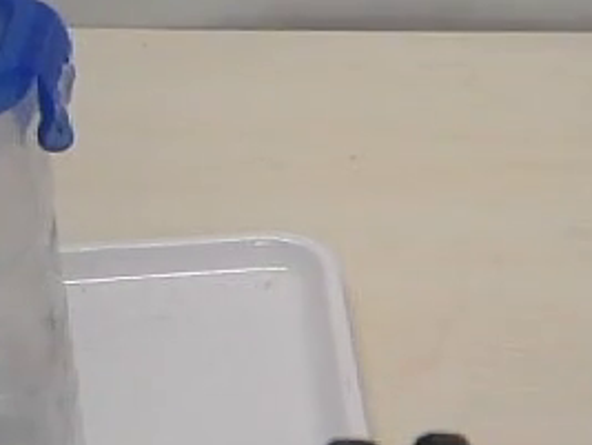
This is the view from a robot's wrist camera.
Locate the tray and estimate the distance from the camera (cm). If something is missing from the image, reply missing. x=220, y=350, 41.8 centimeters
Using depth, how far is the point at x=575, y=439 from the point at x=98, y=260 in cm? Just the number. 21.0
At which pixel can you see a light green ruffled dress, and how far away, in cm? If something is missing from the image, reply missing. missing
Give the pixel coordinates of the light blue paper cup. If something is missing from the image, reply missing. missing
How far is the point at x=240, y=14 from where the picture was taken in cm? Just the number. 72.4
